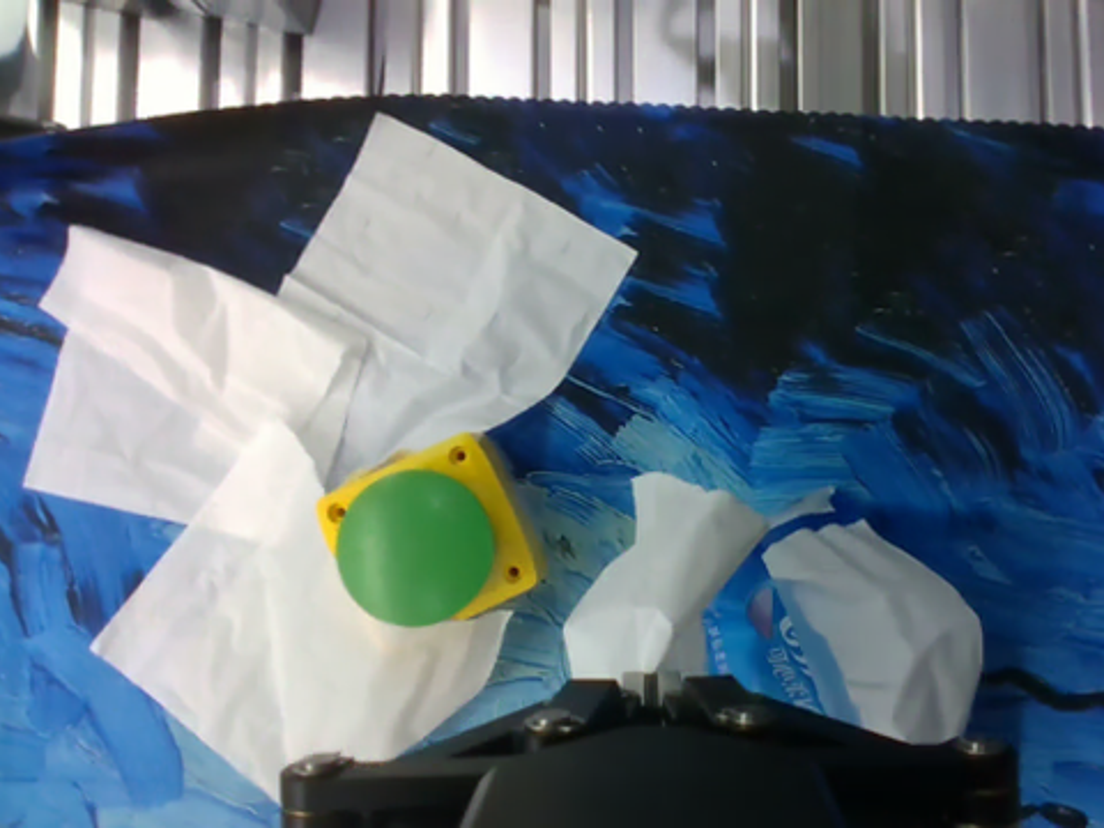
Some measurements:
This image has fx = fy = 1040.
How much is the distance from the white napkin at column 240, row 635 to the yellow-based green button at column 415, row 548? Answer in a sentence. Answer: The distance from the white napkin at column 240, row 635 to the yellow-based green button at column 415, row 548 is 136 mm.
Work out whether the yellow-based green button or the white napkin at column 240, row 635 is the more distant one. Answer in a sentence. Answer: When the yellow-based green button and the white napkin at column 240, row 635 are compared by camera distance, the farther is the white napkin.
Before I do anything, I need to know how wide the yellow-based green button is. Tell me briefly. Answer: Edge to edge, the yellow-based green button spans 58 mm.
